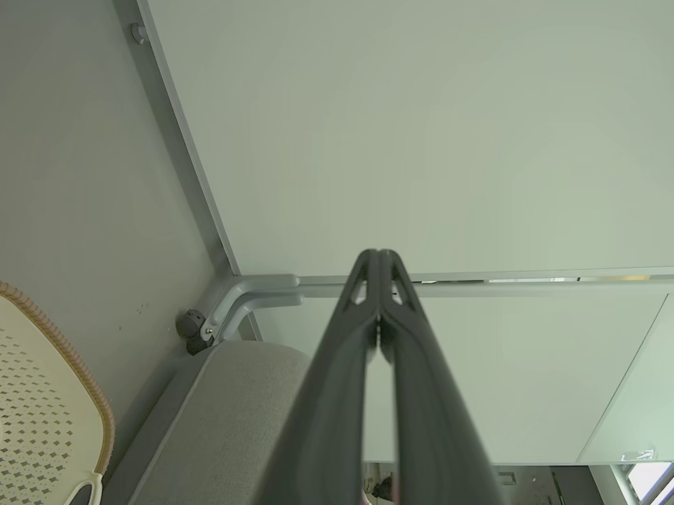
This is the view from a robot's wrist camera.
Camera distance of pixel (276, 36)? Tell me briefly.
Roughly 616 millimetres from the viewpoint.

Estimate how far from the lens pixel (97, 487) is. Tell me briefly.
Around 417 millimetres.

In this image, is pixel (472, 384) over 540 millimetres away from the camera?
yes

Pixel (97, 487) from pixel (628, 55), distance? Tell me briefly.
They're about 1011 millimetres apart.

